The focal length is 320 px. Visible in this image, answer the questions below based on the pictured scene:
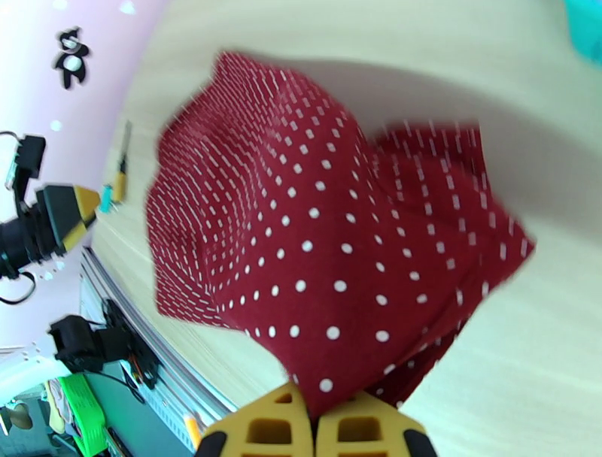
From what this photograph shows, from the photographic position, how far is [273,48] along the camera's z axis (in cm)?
30.9

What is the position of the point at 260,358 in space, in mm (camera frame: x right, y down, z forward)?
(-50, 123, 304)

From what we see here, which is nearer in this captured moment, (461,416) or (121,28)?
(461,416)

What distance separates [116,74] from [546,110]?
2.476ft

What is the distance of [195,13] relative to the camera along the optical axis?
41.2 cm

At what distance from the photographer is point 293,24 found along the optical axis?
297 millimetres

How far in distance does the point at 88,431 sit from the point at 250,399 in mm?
613

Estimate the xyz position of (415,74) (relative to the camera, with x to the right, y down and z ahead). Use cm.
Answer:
(8.9, -13.7, 22.8)

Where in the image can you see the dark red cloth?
[315, 248]

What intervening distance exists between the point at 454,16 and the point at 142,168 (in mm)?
472

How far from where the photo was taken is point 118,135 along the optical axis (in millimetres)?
516

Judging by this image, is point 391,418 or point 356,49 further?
point 356,49

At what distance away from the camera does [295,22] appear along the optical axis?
29.5 centimetres

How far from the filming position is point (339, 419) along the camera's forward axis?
0.07 metres

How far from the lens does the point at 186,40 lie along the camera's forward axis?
0.41 m

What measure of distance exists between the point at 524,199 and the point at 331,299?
0.19 m

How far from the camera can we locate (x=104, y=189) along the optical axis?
50.0 cm

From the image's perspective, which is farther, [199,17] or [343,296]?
[199,17]
